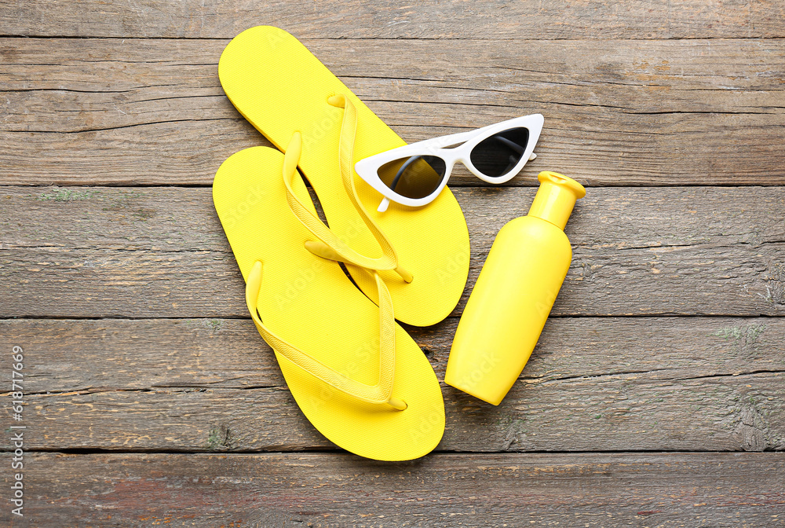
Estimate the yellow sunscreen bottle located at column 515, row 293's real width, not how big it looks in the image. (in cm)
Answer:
5.4
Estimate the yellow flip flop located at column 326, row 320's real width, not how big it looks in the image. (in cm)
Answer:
9.5
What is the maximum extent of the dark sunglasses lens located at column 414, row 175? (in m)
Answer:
0.048
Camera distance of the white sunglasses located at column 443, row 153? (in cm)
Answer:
40.8
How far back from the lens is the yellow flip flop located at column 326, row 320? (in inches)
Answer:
16.3
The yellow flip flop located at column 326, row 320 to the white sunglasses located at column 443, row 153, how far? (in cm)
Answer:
15.2
